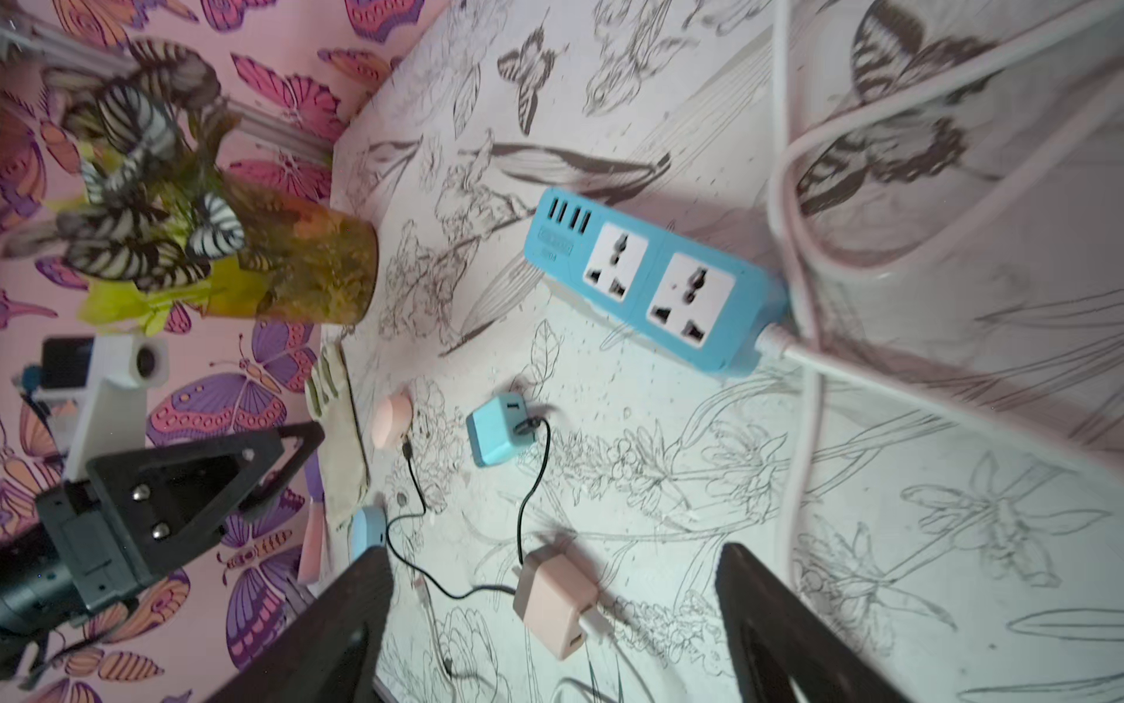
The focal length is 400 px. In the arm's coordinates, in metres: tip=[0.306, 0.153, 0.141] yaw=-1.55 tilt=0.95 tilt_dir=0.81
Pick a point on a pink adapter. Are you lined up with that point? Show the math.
Pink adapter: at (557, 600)
Where the gripper would land if it went straight down: (751, 491)
Gap right in the image ≈ -0.103 m
Gap up in the image ≈ -0.069 m
Image right, in the arm's axes = (cos(yaw), sin(yaw)) = (cos(-1.55), sin(-1.55)) = (0.021, -1.000)
Image up, in the arm's axes = (-sin(yaw), cos(yaw)) = (1.000, 0.021)
Move = gap right × image right + gap up × image up = -0.103 × (0.021, -1.000) + (-0.069) × (1.000, 0.021) = (-0.071, 0.102) m
New position = tip + move = (0.306, 0.153) + (-0.071, 0.102) = (0.235, 0.255) m
Distance to move = √((-0.071)² + 0.102²) = 0.124 m
Lined up (within 0.02 m)? 0.124 ≥ 0.02, so no
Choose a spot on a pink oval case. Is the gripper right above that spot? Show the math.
Pink oval case: at (391, 420)
Where the gripper would land if it went straight down: (751, 491)
Gap right in the image ≈ -0.343 m
Gap up in the image ≈ 0.022 m
Image right, in the arm's axes = (cos(yaw), sin(yaw)) = (cos(-1.55), sin(-1.55)) = (0.021, -1.000)
Image up, in the arm's axes = (-sin(yaw), cos(yaw)) = (1.000, 0.021)
Move = gap right × image right + gap up × image up = -0.343 × (0.021, -1.000) + 0.022 × (1.000, 0.021) = (0.015, 0.343) m
New position = tip + move = (0.306, 0.153) + (0.015, 0.343) = (0.321, 0.496) m
Distance to move = √(0.015² + 0.343²) = 0.343 m
Lined up (within 0.02 m)? 0.343 ≥ 0.02, so no
